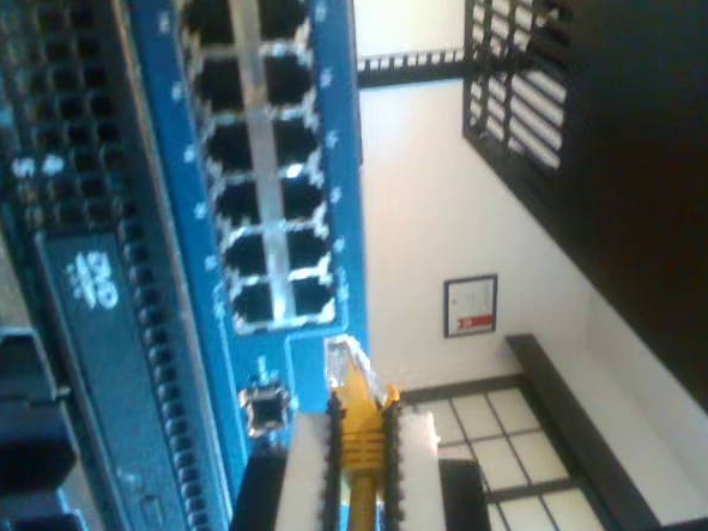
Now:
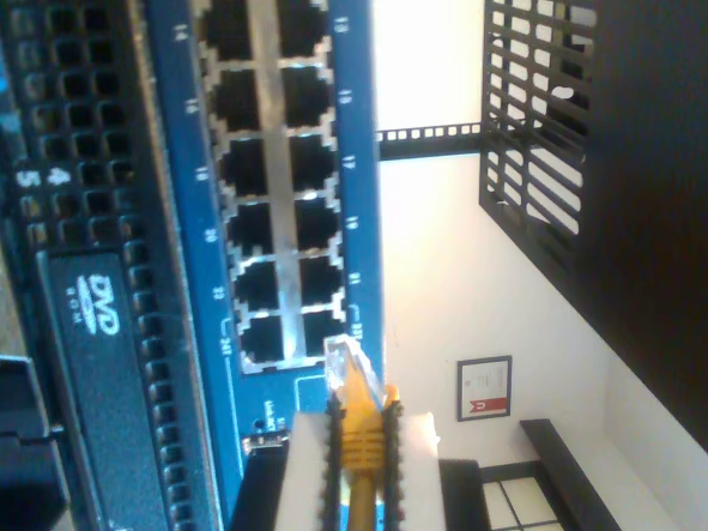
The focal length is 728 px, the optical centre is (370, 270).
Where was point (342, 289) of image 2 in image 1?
[327, 253]
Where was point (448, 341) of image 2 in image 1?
[435, 260]
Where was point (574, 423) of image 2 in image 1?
[558, 338]
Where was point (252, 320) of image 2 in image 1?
[243, 286]
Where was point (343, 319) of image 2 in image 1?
[329, 283]
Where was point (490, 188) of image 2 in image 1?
[473, 121]
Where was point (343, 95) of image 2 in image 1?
[324, 74]
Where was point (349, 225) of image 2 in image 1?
[333, 197]
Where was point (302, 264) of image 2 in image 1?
[288, 235]
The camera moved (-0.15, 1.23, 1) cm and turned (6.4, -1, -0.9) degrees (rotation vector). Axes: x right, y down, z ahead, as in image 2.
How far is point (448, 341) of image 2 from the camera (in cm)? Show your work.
Same point in image 1: (435, 260)
Lens distortion: small
Corrected for the turn = (435, 260) rotated by (-6.4, 1, 0.9) degrees = (448, 343)
Disparity in y = 343 − 341 = 2 px, too small to triangulate
Estimated depth ≈ 268.6 cm
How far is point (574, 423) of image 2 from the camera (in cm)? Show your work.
Same point in image 1: (558, 338)
Lens distortion: small
Corrected for the turn = (558, 338) rotated by (-6.4, 1, 0.9) degrees = (573, 425)
Disparity in y = 425 − 423 = 2 px, too small to triangulate
Estimated depth ≈ 285.8 cm
